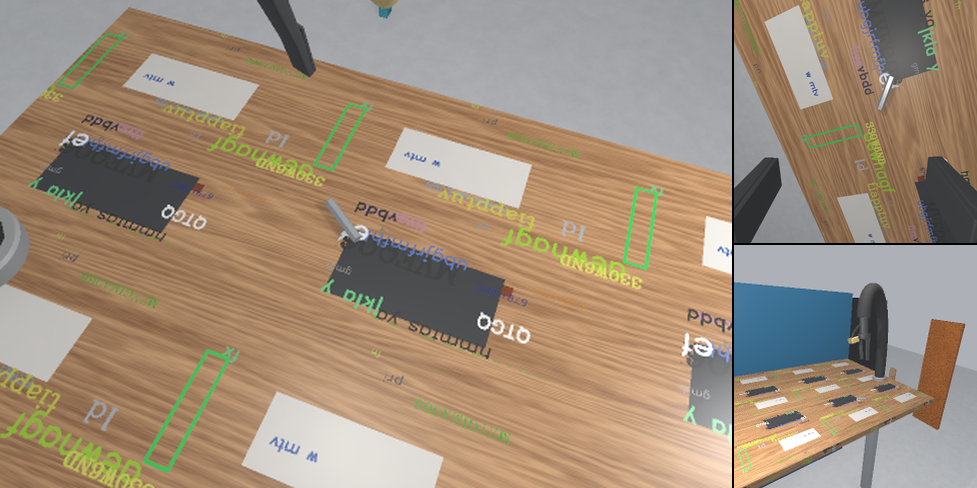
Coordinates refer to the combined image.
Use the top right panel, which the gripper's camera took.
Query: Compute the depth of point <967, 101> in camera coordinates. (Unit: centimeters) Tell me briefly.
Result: The camera is separated from point <967, 101> by 27.3 centimeters.
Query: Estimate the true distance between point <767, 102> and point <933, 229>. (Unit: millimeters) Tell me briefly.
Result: Point <767, 102> and point <933, 229> are 349 millimeters apart.
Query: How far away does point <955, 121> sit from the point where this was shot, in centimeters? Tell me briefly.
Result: Point <955, 121> is at a depth of 28.5 centimeters.
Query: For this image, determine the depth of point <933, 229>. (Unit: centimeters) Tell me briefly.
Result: Point <933, 229> appears at a camera distance of 34.8 centimeters.
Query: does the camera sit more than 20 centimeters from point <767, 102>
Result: Yep.
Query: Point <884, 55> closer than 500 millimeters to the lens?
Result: Yep.
